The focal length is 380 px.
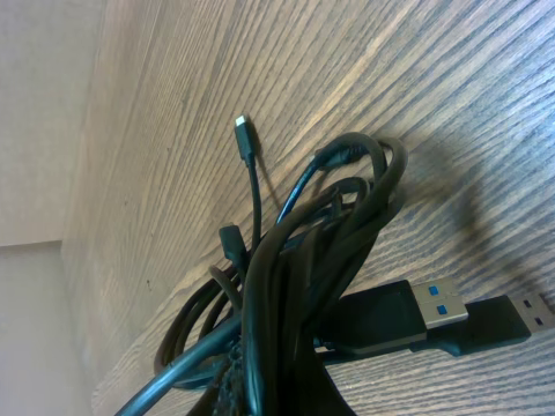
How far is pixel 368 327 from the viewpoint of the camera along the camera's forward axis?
0.100m

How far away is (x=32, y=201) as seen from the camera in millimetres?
781

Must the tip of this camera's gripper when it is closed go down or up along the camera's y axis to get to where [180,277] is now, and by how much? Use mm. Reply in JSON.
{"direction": "down", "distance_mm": 34}

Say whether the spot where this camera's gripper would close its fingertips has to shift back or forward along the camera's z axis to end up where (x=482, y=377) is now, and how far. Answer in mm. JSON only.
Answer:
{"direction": "forward", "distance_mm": 50}

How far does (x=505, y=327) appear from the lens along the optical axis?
10.8 cm

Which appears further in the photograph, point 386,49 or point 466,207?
point 386,49

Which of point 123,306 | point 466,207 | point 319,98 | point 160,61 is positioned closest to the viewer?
point 466,207

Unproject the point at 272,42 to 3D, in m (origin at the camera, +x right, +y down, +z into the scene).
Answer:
(-0.003, -0.100, 0.225)

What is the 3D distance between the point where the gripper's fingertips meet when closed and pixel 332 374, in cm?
13.5

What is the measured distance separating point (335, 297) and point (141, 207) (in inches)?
15.06

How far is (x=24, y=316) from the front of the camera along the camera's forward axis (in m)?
0.903

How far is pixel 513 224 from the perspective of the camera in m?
0.131

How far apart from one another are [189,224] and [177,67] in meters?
0.140

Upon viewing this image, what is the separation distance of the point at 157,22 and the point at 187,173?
0.153m

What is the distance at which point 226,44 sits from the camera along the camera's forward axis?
266 millimetres

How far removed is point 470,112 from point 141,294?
1.446 ft

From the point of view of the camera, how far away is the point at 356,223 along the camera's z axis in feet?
0.350

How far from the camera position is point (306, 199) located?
0.700 ft

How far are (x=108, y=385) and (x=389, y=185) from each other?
0.746 m

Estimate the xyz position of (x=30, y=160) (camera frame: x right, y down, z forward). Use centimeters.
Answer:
(-44.7, -8.7, 68.0)

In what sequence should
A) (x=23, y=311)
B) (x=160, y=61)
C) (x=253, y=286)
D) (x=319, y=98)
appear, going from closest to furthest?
(x=253, y=286) → (x=319, y=98) → (x=160, y=61) → (x=23, y=311)

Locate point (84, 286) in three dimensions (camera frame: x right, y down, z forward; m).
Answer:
(-0.393, 0.159, 0.769)

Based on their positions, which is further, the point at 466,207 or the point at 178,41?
the point at 178,41

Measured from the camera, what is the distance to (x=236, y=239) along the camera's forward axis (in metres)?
0.254

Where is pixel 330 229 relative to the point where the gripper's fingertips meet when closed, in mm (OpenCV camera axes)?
(14, -28, 11)

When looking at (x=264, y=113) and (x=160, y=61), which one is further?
(x=160, y=61)

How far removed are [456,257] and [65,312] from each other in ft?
3.392
